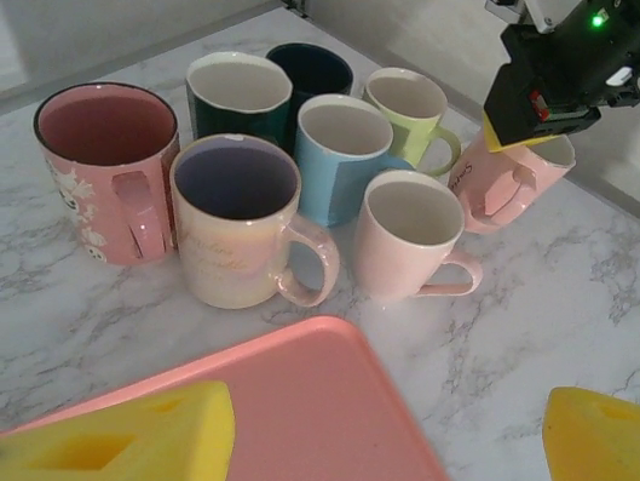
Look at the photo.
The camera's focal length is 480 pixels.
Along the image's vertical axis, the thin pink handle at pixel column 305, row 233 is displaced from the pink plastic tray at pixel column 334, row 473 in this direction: up.
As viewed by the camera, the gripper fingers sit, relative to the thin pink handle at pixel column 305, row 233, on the right.
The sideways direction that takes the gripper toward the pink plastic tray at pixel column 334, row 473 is left.
